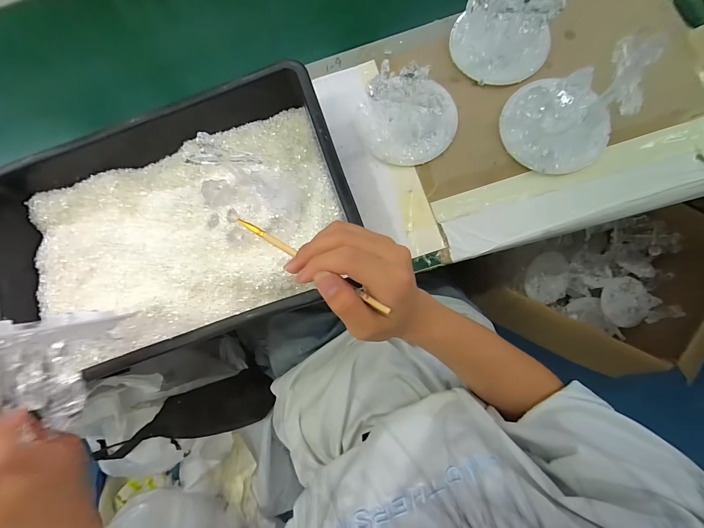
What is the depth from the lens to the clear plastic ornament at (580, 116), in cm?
35.2
